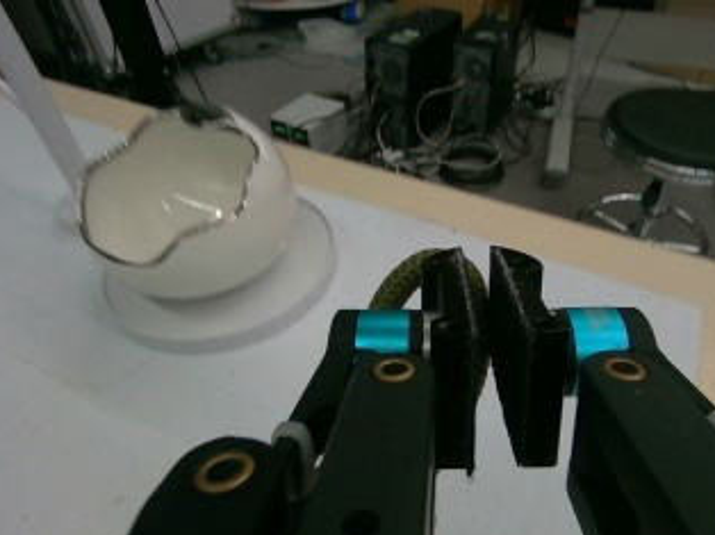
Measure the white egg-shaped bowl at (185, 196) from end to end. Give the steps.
Actual size ≈ 12.1 cm
Opposite edges: (103, 263), (275, 148)
Size in the image = √((275 − 103)² + (263 − 148)²) = 207 px
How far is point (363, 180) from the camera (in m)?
0.49
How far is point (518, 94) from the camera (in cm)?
197.9
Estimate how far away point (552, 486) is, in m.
0.26
